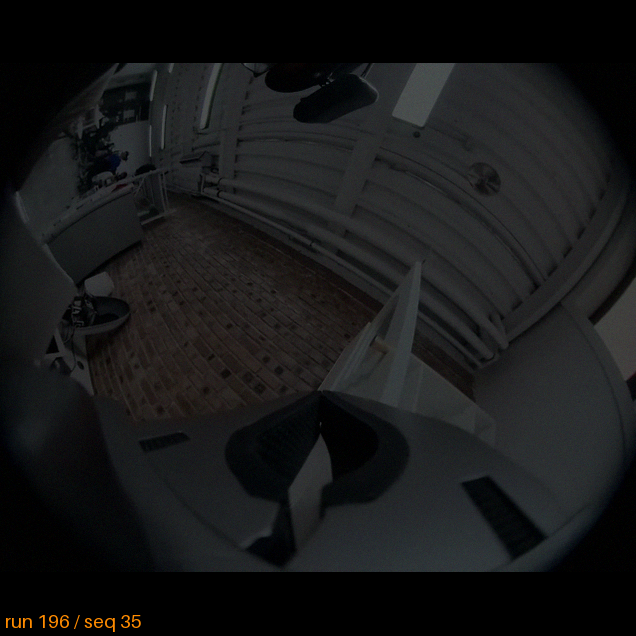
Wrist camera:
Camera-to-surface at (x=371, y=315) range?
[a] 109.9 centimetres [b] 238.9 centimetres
[a]
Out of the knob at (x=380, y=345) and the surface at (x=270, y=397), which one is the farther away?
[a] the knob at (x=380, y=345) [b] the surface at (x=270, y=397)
[b]
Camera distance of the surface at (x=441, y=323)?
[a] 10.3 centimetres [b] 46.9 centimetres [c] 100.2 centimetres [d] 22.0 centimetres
[c]
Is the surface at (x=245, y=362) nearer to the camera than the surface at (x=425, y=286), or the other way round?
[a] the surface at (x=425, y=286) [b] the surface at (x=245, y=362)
[b]
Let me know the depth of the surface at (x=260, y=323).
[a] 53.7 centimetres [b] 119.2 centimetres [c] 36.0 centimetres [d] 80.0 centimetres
[d]
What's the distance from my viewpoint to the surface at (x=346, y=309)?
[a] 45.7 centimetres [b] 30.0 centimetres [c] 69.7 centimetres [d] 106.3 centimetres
[d]
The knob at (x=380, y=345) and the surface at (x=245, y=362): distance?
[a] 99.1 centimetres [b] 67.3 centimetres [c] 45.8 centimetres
[b]
